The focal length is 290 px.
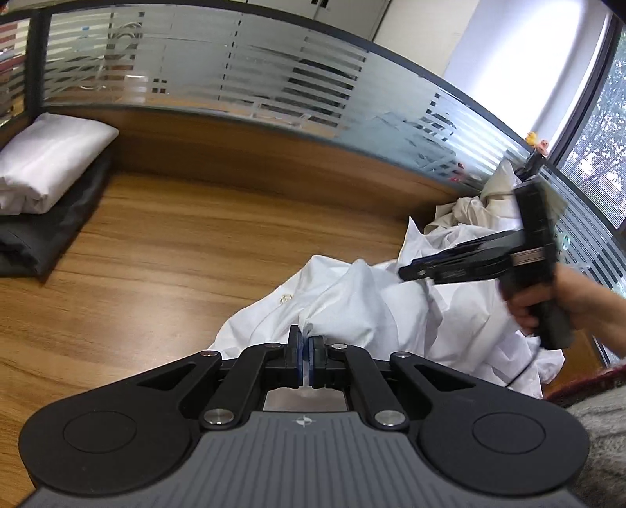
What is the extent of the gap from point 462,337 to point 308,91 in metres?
0.500

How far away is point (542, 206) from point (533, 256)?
52 mm

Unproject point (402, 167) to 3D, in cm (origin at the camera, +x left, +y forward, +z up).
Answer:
(-20.5, 62.3, 21.6)

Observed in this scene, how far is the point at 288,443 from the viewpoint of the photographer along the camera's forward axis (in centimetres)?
5.2

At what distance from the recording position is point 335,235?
58.2cm

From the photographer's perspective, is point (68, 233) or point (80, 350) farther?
point (68, 233)

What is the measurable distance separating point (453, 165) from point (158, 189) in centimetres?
67.7

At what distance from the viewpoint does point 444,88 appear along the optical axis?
495mm

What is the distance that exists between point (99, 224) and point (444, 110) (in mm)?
709

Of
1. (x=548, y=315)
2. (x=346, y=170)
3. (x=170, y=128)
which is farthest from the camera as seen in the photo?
(x=346, y=170)

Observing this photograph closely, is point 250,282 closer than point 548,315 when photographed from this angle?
No

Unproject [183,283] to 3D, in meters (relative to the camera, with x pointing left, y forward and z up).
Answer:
(0.178, 0.385, -0.029)

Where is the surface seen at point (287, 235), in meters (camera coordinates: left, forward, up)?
(0.043, 0.533, 0.050)

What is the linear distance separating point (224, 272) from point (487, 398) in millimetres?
403

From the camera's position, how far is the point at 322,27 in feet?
1.291

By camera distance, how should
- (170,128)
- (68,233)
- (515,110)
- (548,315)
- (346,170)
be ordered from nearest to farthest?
(548,315), (68,233), (170,128), (346,170), (515,110)

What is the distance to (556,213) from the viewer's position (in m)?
0.605

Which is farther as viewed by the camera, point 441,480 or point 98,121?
point 98,121

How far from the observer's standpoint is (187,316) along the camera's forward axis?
35.1 centimetres

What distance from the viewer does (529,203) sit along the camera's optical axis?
0.770 feet

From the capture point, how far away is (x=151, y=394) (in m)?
0.063

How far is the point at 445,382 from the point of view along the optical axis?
0.077 meters

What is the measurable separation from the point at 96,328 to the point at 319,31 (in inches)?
22.38
